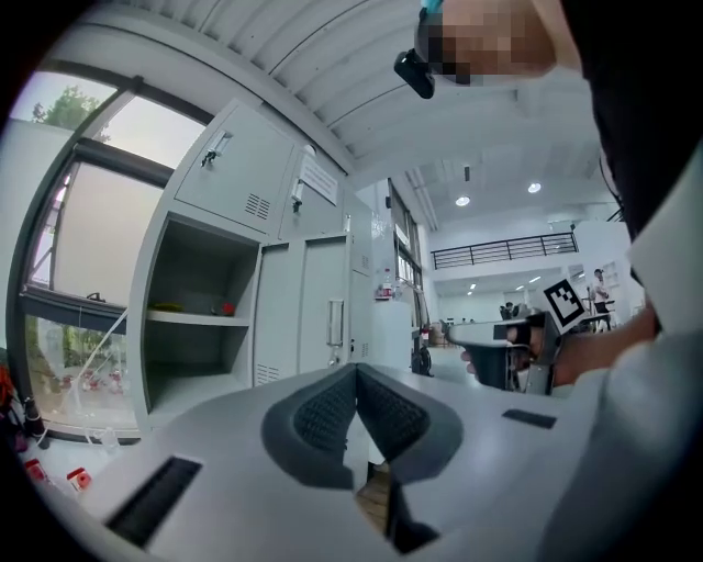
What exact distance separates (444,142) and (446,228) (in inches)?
232.85

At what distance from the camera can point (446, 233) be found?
20.062 ft

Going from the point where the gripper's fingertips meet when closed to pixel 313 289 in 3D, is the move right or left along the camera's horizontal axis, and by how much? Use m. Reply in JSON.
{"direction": "left", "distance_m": 0.094}

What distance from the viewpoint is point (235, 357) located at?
458mm

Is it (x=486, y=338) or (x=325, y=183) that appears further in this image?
(x=325, y=183)

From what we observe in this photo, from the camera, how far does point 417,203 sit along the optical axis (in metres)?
5.298

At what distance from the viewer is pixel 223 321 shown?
352 mm

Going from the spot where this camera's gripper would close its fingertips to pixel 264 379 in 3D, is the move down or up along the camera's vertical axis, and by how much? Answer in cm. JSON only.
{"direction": "down", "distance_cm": 18.8}

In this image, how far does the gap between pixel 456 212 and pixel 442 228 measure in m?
0.886

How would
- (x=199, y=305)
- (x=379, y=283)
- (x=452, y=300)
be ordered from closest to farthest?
(x=199, y=305) < (x=379, y=283) < (x=452, y=300)

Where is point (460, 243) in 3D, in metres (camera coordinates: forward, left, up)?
(5.775, -4.264, 1.500)

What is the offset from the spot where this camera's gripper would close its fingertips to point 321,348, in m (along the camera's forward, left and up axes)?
(0.215, 0.072, -0.086)

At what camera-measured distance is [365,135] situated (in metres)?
1.371

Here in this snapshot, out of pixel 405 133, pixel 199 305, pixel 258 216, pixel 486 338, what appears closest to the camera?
pixel 486 338

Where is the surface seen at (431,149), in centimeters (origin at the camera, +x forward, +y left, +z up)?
(119.2, -71.6, 120.0)

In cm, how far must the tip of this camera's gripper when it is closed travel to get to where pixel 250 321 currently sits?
37.1

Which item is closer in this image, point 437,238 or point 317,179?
point 317,179

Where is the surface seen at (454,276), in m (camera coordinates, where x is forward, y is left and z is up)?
(5.754, -3.882, 0.193)

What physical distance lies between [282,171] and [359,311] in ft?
2.156

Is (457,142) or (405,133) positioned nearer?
(457,142)

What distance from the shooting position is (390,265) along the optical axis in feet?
4.045

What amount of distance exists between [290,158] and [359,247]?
0.514 meters

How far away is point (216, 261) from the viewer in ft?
1.938

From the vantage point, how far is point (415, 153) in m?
1.264

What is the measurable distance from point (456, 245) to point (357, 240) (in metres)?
6.556

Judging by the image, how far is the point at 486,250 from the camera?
522.3 centimetres

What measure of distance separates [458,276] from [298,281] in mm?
6727
